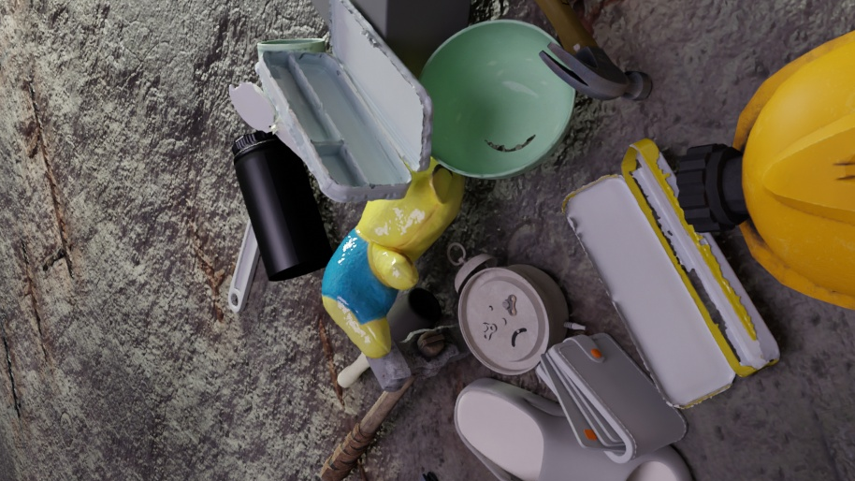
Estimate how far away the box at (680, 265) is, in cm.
71.2
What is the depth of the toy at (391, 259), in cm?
85.9
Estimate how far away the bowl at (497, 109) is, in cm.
80.2
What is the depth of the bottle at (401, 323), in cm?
99.4
